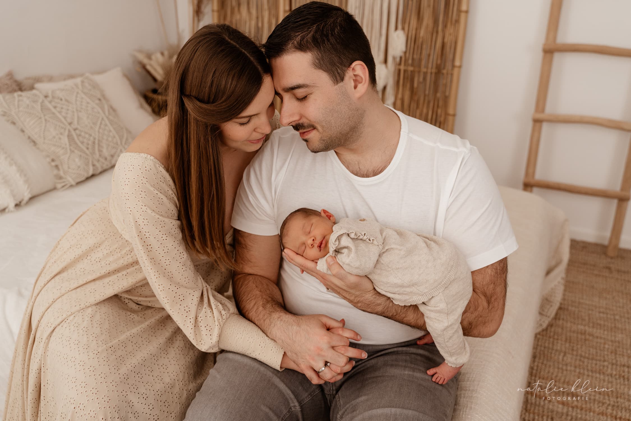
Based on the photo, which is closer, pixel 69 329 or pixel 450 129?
pixel 69 329

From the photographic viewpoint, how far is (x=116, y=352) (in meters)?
1.23

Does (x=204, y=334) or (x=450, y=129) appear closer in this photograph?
(x=204, y=334)

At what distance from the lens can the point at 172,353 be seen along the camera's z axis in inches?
52.8

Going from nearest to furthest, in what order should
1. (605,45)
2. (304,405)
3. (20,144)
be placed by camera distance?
(304,405) < (20,144) < (605,45)

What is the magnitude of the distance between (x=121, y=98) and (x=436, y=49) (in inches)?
73.6

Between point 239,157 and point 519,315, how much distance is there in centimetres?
104

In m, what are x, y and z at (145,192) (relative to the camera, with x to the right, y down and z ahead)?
(-0.43, -0.04, 1.25)

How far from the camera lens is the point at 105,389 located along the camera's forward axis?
3.76 ft

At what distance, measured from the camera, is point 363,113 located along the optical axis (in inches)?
52.1

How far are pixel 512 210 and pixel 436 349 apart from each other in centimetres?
97

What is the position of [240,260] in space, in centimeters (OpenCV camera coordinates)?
(-23, 15, 150)

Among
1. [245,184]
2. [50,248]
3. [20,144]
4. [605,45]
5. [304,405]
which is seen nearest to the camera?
[304,405]

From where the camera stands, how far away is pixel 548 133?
3.01 m

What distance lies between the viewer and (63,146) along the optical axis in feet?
7.38

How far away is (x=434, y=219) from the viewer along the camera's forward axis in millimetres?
1269

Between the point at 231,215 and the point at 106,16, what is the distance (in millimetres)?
2178

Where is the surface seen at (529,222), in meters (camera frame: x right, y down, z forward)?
(0.88, 0.05, 2.02)

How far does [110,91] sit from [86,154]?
57cm

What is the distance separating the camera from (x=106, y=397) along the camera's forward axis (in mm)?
1135

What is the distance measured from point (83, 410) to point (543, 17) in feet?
9.63

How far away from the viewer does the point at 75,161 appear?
228 centimetres

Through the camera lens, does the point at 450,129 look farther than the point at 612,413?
Yes
